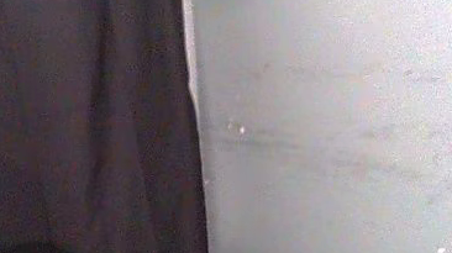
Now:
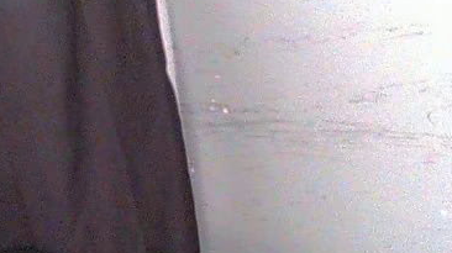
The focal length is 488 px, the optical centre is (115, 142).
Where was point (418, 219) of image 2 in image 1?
out of view
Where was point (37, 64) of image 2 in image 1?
[66, 74]
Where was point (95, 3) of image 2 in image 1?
[125, 18]
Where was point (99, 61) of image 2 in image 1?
[125, 73]
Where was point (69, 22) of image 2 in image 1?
[99, 36]
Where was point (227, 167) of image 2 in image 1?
[240, 183]
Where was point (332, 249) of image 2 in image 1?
out of view
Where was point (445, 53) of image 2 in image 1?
out of view
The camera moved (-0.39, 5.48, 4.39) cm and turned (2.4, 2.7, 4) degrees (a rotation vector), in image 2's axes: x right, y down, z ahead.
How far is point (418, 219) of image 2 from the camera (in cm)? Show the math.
In image 1: out of view, so can't triangulate
Depth by eye ~ 65.9 cm
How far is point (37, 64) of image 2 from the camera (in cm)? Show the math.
In image 1: (66, 74)
Lens distortion: small
With the camera's turn undone = (66, 74) rotated by (-2.4, -2.7, -4) degrees = (39, 99)
Parallax in y = 99 - 64 = 35 px
Pixels from centre = 99 - 142 = -43 px
Depth = (focal length * move down - pixels from centre * move ahead) / parallax = (488 * 5.48 - (-43) * 4.39) / 35 = (2674.24 - (-188.77)) / 35 = 2863.01 / 35 = 81.8 cm
